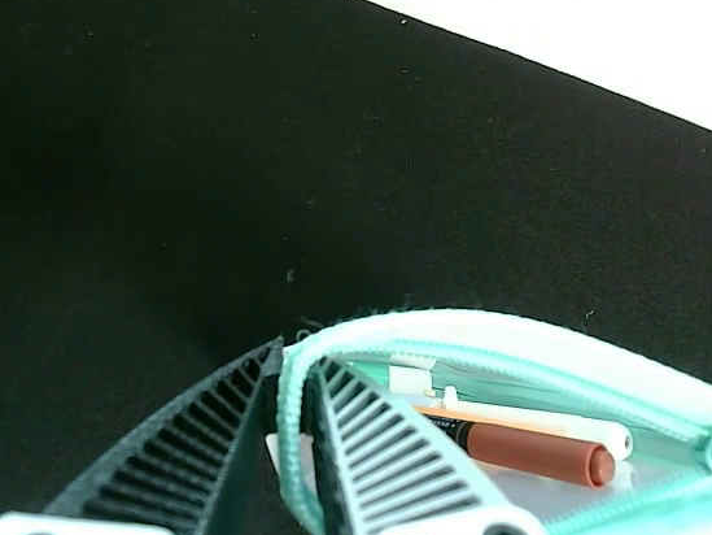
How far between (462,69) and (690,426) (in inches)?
10.04

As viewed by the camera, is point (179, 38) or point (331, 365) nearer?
point (331, 365)

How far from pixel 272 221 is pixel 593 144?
0.632 feet

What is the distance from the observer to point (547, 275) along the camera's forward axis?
0.33m

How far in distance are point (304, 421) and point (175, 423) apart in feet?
0.10

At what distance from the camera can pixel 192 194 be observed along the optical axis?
0.921 ft

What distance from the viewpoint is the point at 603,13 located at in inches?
14.16

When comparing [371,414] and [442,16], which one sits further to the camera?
[442,16]

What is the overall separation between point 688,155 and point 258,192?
25.9 cm

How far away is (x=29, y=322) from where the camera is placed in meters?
0.25

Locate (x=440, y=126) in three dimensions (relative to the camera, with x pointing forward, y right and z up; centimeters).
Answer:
(32.3, 4.6, 7.7)

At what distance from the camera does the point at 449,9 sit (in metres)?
0.33

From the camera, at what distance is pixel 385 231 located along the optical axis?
30.4cm

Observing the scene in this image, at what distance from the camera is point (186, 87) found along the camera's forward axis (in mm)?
289

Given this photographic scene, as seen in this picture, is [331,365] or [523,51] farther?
[523,51]

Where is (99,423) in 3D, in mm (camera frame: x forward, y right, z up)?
(253, -111, -68)

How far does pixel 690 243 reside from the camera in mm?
353

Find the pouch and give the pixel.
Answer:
[511,351]
